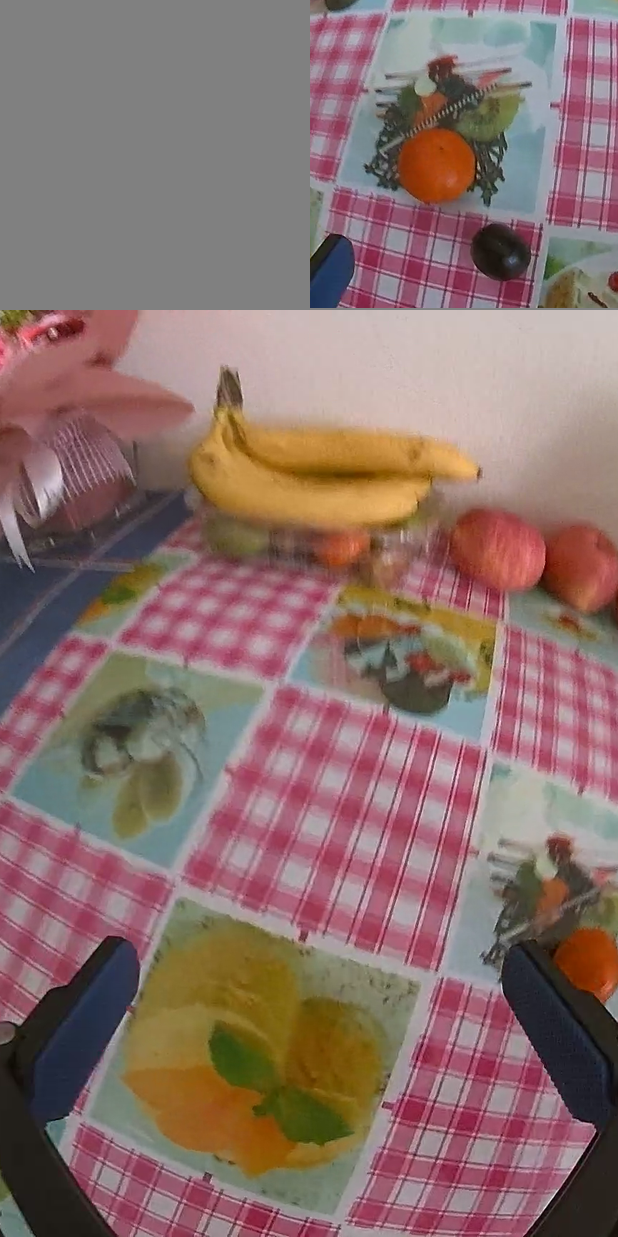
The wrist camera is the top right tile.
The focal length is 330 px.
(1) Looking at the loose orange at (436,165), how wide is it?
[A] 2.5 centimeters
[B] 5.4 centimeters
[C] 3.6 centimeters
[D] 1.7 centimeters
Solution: C
